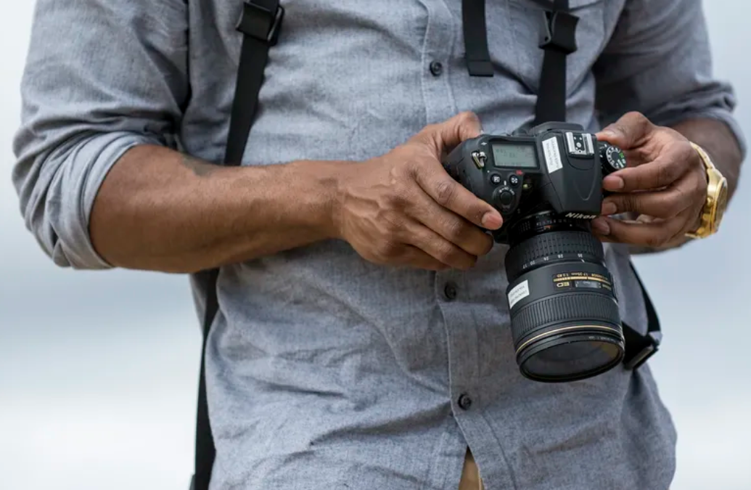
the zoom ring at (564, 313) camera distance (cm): 125.1
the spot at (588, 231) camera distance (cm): 130.9
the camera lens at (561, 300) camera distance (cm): 125.5
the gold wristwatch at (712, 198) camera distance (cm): 142.2
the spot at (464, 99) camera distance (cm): 142.6
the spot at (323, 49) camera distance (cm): 142.4
